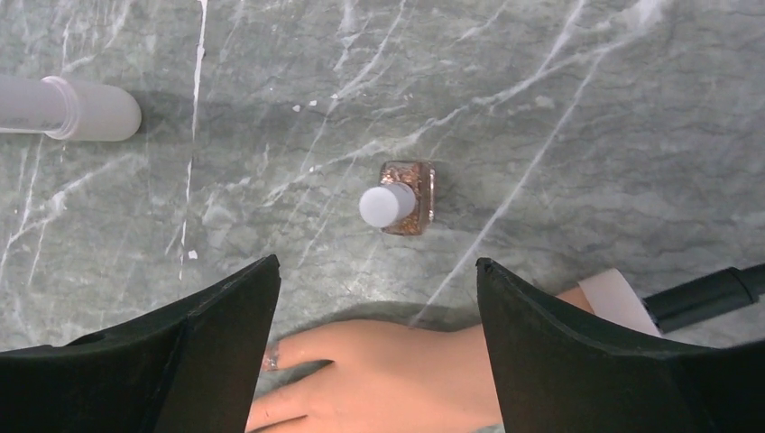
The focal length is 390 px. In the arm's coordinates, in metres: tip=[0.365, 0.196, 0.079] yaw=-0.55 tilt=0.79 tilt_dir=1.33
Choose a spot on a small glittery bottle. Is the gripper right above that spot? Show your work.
Small glittery bottle: pixel (397, 203)
Spot straight below the gripper: (416, 234)
Error right in the picture ~ 0.009 m, ignoring height (the point only appears left of the landing spot because of the viewpoint)
Error up in the picture ~ 0.023 m
Picture right, in the arm's axes = (cos(yaw), sin(yaw)) = (cos(-0.55), sin(-0.55)) = (0.853, -0.523)
Picture up, in the arm's axes = (-sin(yaw), cos(yaw)) = (0.523, 0.853)
Move = error right * picture right + error up * picture up = 0.009 * (0.853, -0.523) + 0.023 * (0.523, 0.853) = (0.020, 0.015) m
New position = tip + move = (0.365, 0.196) + (0.020, 0.015) = (0.385, 0.211) m
Distance to move = sqrt(0.020**2 + 0.015**2) = 0.025 m
Lined up (within 0.02 m)? 0.025 >= 0.02, so no
